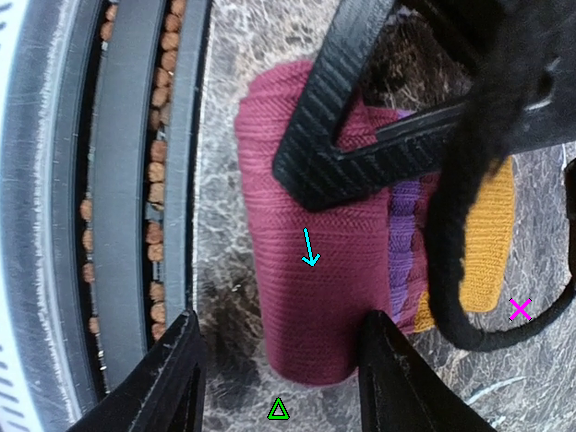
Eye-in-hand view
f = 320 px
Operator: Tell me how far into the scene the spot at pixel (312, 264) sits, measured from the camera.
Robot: 8.1 cm
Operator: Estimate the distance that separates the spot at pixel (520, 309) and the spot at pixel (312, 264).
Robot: 12.7 cm
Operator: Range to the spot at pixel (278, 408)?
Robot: 11.9 cm
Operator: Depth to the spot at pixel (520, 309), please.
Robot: 12.7 cm
